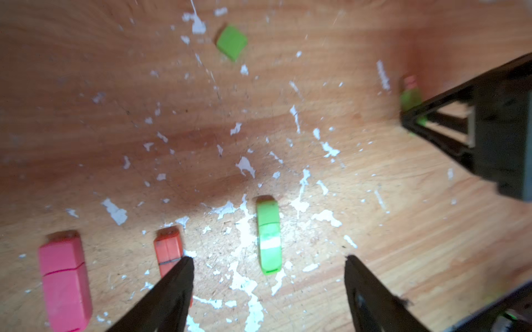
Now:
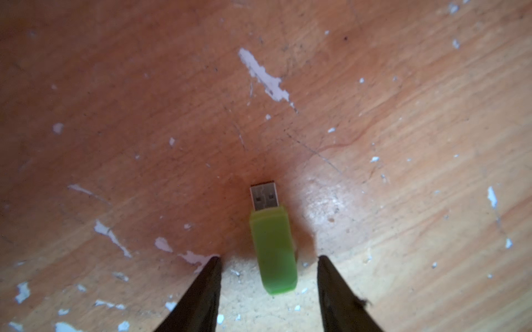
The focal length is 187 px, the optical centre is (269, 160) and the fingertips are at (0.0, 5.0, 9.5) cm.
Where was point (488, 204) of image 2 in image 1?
[447, 177]
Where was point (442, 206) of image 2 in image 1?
[424, 171]
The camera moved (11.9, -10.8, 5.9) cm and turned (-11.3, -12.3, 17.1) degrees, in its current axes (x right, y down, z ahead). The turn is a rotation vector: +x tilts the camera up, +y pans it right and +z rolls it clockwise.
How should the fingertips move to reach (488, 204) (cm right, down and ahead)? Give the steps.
Same point in image 1: (447, 177)
Lens distortion: small
With the camera's turn undone = (447, 177) rotated by (11.3, 12.3, -17.1) degrees = (544, 61)
Shift in y = 61 - 204 = -143 px
Pixels from centre = 61 - 160 = -99 px
Depth = (focal length * move down - pixels from centre * move ahead) / shift = (187 * (-10.8) - (-99) * 5.9) / (-143) = (-2019.6 - (-584.1)) / (-143) = -1435.5 / (-143) = 10.0 cm
Right of the camera = (x - centre x) * depth / focal length = (488 - 269) * 10.0 / 187 = 11.7 cm
Down from the camera = (y - centre y) * depth / focal length = (204 - 160) * 10.0 / 187 = 2.4 cm
Offset = (right, down, depth) - fingertips = (11.7, 2.4, 10.0) - (0.0, 5.0, 9.5) = (11.7, -2.6, 0.5) cm
If I closed now, would that point be between the fingertips? no
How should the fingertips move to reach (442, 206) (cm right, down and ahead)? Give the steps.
Same point in image 1: (424, 171)
Lens distortion: small
With the camera's turn undone = (424, 171) rotated by (11.3, 12.3, -17.1) degrees = (505, 65)
Shift in y = 65 - 206 = -141 px
Pixels from centre = 65 - 160 = -95 px
Depth = (focal length * move down - pixels from centre * move ahead) / shift = (187 * (-10.8) - (-95) * 5.9) / (-141) = (-2019.6 - (-560.5)) / (-141) = -1459.1 / (-141) = 10.3 cm
Right of the camera ≈ 9.6 cm
Down from the camera ≈ 2.4 cm
Offset = (right, down, depth) - fingertips = (9.6, 2.4, 10.3) - (0.0, 5.0, 9.5) = (9.6, -2.6, 0.8) cm
If I closed now, would that point be between the fingertips? no
